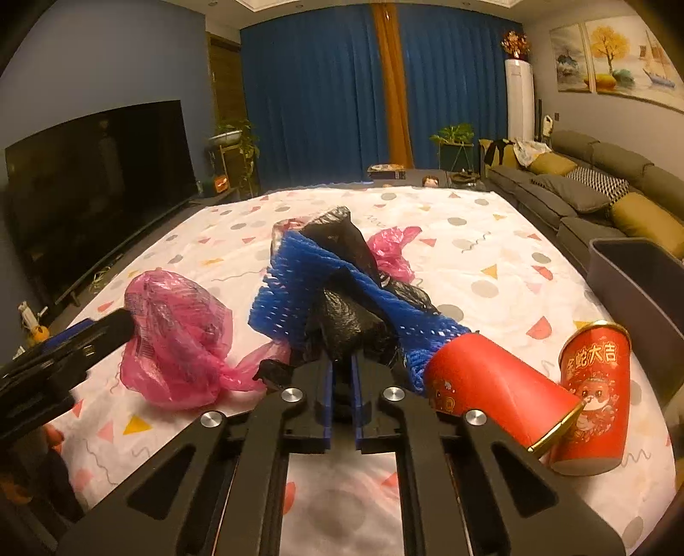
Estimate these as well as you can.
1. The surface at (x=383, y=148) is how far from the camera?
283 cm
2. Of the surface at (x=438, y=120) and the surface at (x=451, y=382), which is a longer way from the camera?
the surface at (x=438, y=120)
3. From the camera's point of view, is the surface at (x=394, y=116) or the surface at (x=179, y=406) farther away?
the surface at (x=394, y=116)
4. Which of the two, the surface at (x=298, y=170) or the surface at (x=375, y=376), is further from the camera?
the surface at (x=298, y=170)
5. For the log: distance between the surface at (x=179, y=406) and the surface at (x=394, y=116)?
321 cm
